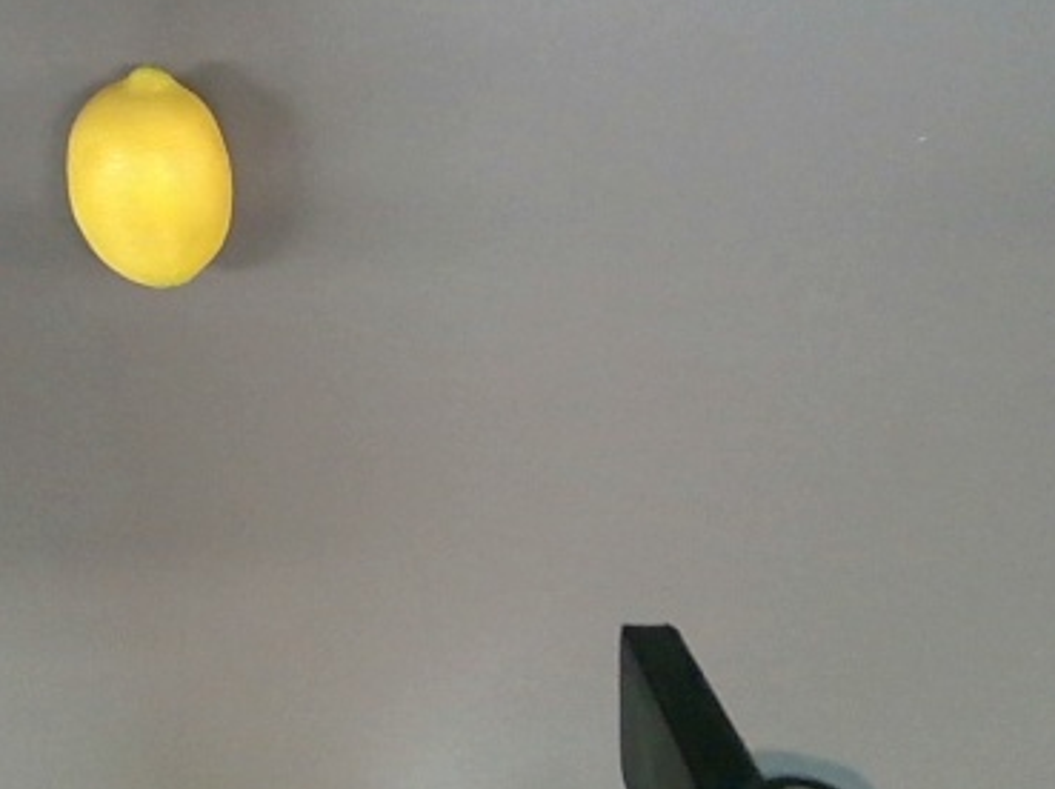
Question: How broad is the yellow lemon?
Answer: 6.5 centimetres

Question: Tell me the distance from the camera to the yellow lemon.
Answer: 42.7 centimetres

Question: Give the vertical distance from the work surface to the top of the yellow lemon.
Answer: 5.7 centimetres

